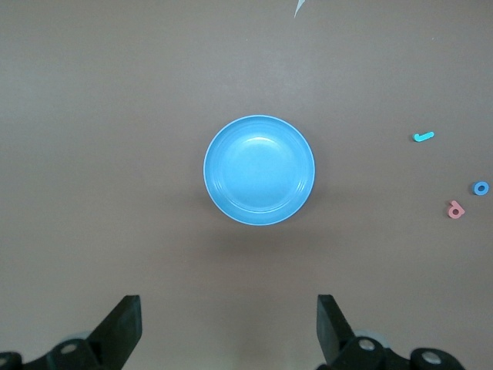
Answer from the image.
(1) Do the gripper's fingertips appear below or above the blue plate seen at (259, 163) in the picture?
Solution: below
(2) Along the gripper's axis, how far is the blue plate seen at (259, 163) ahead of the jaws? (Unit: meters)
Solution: 0.390 m
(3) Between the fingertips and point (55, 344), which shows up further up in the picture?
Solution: the fingertips
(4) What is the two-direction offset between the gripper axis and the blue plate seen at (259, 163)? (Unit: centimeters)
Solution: right by 2.8 cm / up by 7.3 cm
